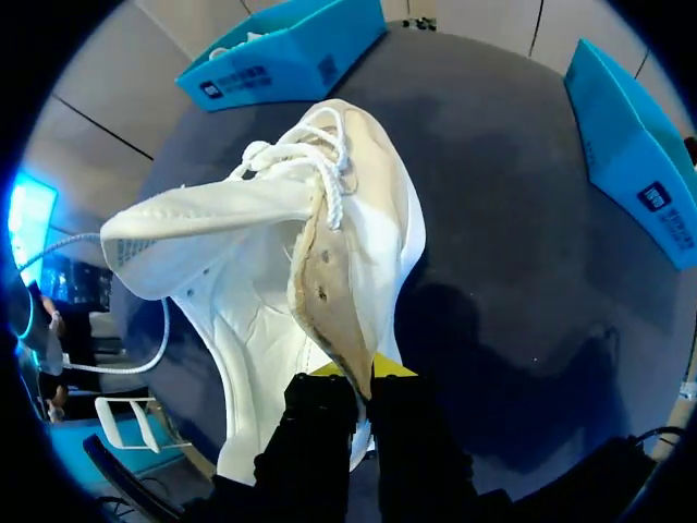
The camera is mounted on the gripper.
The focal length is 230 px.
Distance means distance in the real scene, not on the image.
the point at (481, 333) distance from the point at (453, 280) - 6 centimeters.
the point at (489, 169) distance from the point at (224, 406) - 46 centimeters.
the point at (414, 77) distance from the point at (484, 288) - 32 centimeters.
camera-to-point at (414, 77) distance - 26 centimeters.
